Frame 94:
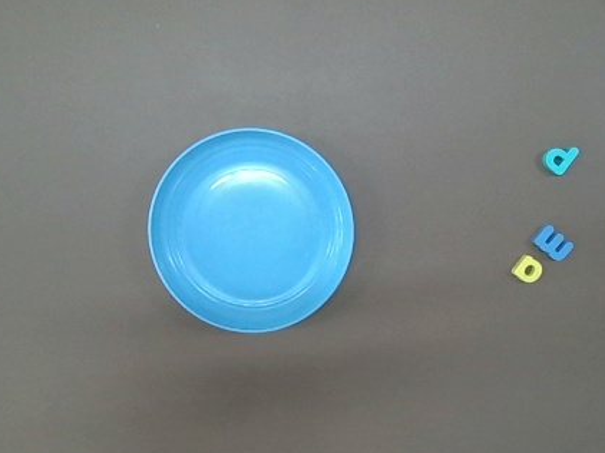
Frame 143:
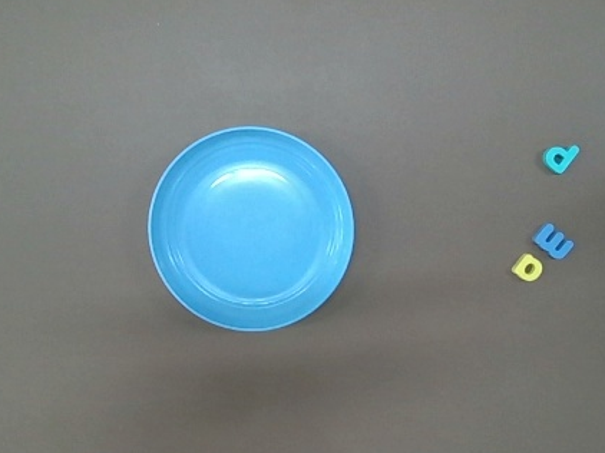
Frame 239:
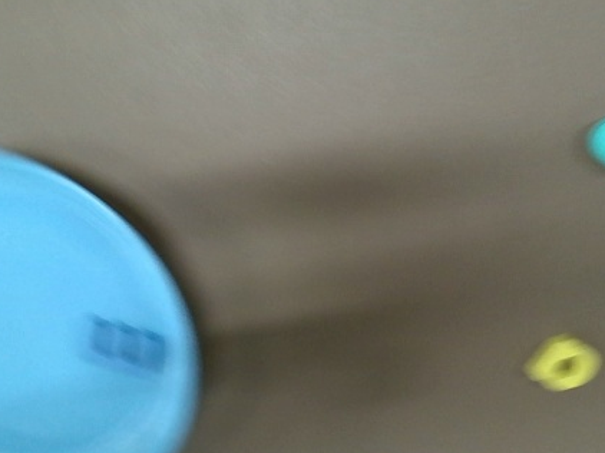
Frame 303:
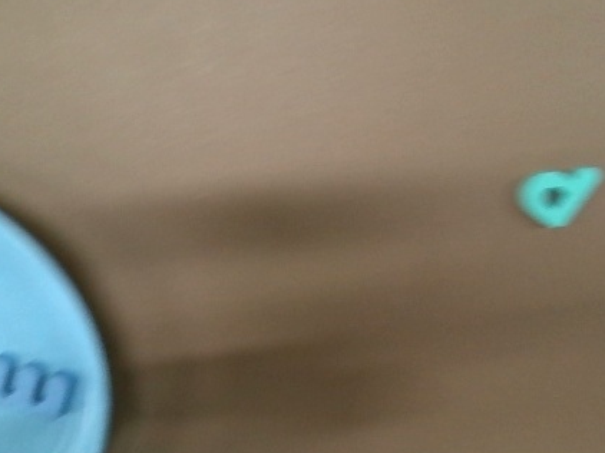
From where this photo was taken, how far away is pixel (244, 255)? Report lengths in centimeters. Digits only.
25.7
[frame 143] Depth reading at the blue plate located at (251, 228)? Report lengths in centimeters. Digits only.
55.2
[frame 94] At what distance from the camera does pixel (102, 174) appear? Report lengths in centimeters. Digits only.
54.8
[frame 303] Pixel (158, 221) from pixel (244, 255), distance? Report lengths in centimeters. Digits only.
4.2
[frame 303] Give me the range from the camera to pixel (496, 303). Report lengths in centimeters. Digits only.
27.3
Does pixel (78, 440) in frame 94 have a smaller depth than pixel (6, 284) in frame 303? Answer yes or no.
No
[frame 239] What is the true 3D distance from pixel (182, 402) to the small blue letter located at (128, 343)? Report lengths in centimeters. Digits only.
4.1
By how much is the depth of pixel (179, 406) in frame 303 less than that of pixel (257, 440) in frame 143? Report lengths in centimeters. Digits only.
31.3
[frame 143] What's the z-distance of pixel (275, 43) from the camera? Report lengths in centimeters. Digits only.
54.5
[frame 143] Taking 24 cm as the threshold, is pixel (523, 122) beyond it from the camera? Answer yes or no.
Yes
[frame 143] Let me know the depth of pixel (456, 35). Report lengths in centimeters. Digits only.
55.2
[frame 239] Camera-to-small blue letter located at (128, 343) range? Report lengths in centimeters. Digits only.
27.4
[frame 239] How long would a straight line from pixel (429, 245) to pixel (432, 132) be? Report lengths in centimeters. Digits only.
5.4
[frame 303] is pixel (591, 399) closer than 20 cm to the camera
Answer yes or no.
No
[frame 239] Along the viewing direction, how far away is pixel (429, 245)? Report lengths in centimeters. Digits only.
27.2
